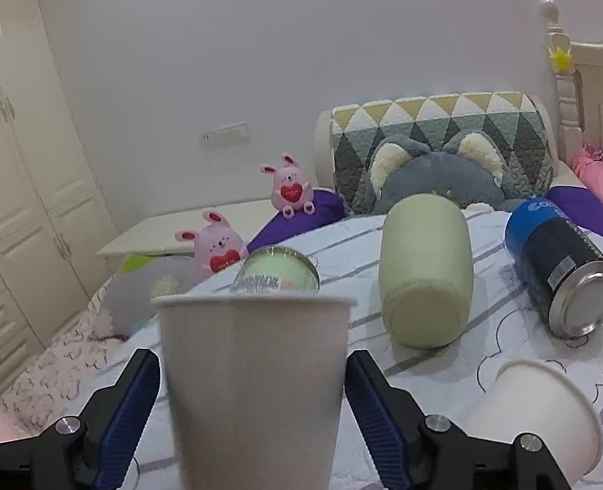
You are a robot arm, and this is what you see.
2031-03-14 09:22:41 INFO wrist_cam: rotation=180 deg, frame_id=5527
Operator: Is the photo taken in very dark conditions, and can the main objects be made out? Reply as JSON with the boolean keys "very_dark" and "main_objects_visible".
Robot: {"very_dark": false, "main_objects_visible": true}
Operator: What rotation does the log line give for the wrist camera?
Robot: The log line gives a rotation of 180 degrees.
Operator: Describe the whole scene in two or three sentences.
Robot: A gripper with dark fingers is around a pale paper cup in what looks like a bedroom. Behind it, a can, a pale green container and another cup lie on a light striped cloth, along with a can showing its green top. Further back are two pink toys with red hearts, a grey plush with big ears, a patterned cushion and white cupboards.
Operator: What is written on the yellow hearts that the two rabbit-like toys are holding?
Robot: The hearts are red, not yellow.
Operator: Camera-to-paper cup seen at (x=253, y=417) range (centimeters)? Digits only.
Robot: 7.7
